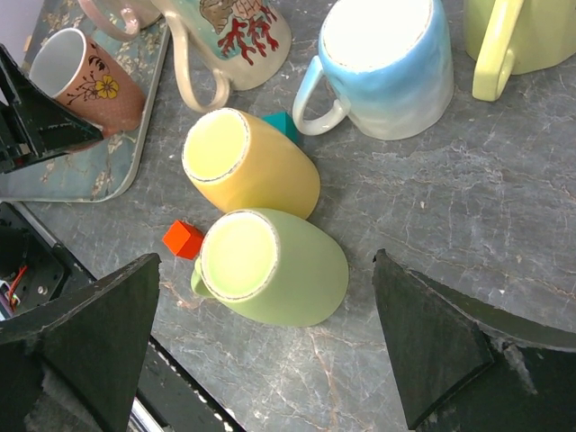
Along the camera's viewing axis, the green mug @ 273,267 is 223 millimeters out.
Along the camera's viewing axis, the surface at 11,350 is 62 millimeters out.
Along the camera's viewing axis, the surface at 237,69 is 373 millimeters out.
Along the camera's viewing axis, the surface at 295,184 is 299 millimeters out.
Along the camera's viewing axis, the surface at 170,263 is 385 millimeters out.
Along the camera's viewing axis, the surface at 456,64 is 317 millimeters out.
